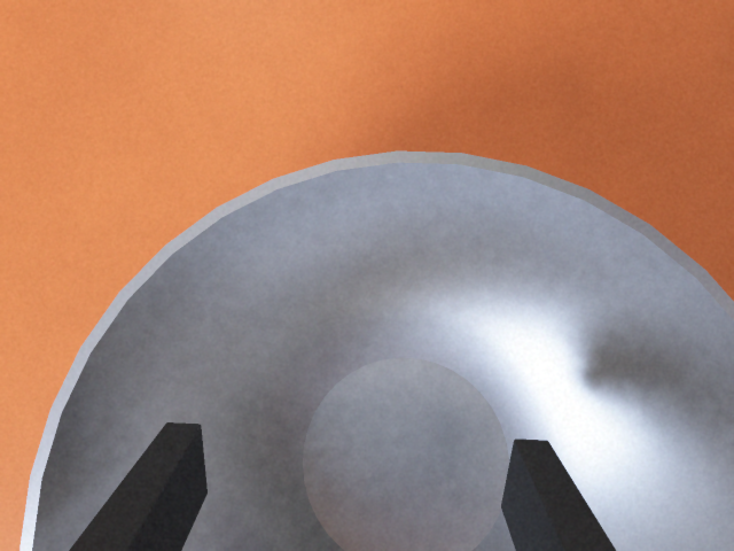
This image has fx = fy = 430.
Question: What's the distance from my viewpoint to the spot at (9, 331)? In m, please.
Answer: Approx. 0.170 m.

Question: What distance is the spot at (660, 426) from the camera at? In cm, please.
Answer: Approx. 12.5 cm.

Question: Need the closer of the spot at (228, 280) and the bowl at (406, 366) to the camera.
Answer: The spot at (228, 280).

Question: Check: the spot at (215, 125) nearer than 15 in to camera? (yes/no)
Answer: Yes.

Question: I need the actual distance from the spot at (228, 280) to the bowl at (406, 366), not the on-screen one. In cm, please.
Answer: Approx. 7.0 cm.

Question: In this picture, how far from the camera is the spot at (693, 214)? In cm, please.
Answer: Approx. 16.2 cm.

